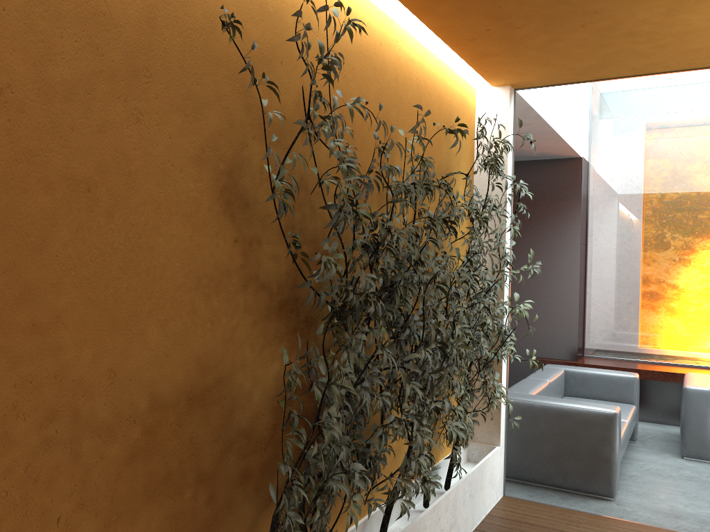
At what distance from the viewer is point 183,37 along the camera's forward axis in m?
1.96

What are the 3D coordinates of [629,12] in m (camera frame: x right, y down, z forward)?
(1.39, -1.28, 3.12)

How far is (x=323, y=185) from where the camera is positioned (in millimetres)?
2711

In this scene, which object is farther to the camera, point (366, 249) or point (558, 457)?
point (558, 457)

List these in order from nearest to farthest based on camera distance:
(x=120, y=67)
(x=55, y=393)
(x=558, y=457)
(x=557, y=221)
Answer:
(x=55, y=393), (x=120, y=67), (x=558, y=457), (x=557, y=221)

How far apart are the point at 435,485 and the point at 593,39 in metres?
2.60

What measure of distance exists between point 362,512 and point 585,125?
5.85m

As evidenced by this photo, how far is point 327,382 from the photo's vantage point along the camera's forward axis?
195 cm

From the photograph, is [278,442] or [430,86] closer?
[278,442]

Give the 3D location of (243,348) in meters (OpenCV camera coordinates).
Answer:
(-0.41, 0.30, 2.26)

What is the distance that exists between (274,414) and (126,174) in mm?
1132

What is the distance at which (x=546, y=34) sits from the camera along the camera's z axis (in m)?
3.44

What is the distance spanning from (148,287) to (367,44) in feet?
5.89

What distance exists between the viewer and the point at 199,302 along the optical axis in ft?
6.72

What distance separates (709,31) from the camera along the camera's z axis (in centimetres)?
334

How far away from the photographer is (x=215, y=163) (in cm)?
210

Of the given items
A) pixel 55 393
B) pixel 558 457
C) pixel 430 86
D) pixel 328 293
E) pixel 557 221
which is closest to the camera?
pixel 55 393

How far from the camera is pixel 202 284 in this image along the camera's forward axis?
6.76 feet

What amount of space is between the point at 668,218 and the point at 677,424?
2.34 metres

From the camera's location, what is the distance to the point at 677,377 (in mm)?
6618

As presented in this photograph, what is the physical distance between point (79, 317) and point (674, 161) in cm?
721

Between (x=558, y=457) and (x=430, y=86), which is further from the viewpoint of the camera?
(x=558, y=457)

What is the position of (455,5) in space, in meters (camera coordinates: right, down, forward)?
(0.51, -1.31, 3.08)
